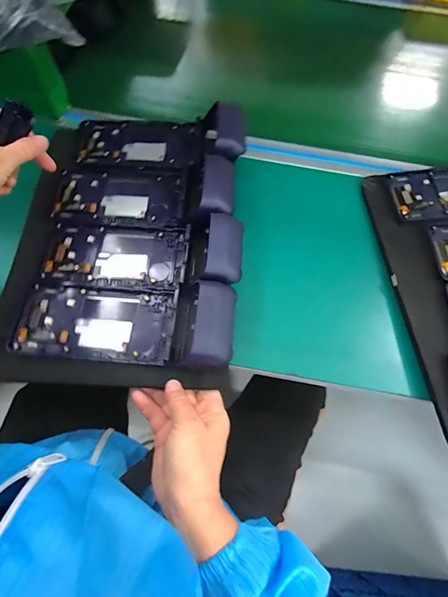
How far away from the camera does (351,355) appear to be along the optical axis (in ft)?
1.268

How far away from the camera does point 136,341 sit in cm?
35.7

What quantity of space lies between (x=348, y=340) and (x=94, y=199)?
34.8 cm

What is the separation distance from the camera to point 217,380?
350mm

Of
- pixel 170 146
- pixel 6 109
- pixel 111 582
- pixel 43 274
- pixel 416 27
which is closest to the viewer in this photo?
pixel 111 582

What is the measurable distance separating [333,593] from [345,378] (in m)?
0.675

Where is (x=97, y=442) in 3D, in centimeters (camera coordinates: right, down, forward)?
(-14.5, 16.5, 39.9)

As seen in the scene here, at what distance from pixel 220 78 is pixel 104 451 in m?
0.710

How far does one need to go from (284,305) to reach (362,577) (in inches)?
34.92

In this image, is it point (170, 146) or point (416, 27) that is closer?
point (170, 146)

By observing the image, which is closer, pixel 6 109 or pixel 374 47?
pixel 6 109

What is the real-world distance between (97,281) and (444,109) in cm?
75.8

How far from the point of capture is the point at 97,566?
0.622 feet

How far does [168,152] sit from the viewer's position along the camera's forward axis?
473mm

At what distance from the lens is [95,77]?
0.588 metres

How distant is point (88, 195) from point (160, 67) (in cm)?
39.4

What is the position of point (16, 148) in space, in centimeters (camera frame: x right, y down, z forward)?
(-20.0, -14.5, 33.6)

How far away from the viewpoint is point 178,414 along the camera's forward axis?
1.004 ft

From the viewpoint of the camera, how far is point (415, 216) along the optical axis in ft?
1.438

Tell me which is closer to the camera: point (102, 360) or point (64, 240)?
point (102, 360)

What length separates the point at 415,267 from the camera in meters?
0.407

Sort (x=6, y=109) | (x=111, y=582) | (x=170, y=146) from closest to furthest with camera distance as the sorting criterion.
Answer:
(x=111, y=582) → (x=6, y=109) → (x=170, y=146)

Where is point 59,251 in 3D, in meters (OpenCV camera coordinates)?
(-0.188, -0.054, 0.399)
